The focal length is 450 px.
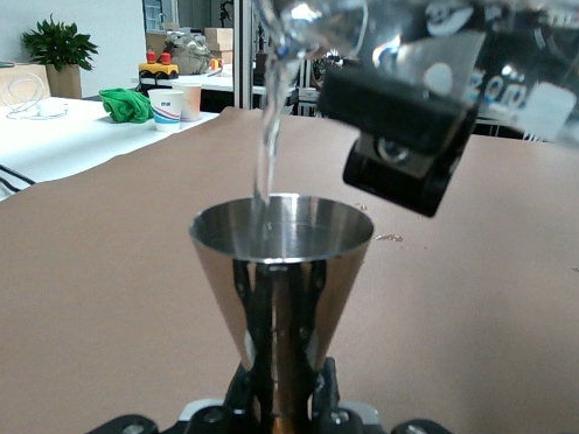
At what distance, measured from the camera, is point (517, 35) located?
0.138 metres

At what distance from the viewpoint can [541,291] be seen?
0.420 meters

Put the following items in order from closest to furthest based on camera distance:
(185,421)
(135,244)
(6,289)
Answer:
(185,421) → (6,289) → (135,244)

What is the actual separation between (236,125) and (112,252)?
2.179ft

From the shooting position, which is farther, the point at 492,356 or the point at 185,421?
the point at 492,356

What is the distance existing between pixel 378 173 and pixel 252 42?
43.38 inches

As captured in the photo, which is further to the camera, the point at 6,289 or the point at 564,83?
the point at 6,289

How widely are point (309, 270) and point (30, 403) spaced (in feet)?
0.857

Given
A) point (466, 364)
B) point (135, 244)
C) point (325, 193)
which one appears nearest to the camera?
point (466, 364)

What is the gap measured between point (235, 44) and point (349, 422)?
3.897 feet

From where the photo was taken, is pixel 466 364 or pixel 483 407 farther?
pixel 466 364

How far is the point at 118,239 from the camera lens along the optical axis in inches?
19.41

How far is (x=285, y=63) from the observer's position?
0.154 metres

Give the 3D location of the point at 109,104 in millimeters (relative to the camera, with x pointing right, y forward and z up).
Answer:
(-423, 1092, 265)

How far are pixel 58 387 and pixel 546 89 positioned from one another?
0.312 meters

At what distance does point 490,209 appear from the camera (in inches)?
24.51

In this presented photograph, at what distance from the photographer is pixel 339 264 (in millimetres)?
102

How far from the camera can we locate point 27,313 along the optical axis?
14.35 inches

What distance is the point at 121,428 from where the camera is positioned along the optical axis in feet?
0.364

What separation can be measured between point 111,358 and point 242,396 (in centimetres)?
21.9

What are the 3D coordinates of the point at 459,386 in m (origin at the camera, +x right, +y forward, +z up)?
(0.116, 0.299, -0.116)

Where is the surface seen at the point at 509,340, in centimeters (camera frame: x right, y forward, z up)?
(17.5, 34.7, -9.8)

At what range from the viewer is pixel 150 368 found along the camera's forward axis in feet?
1.018
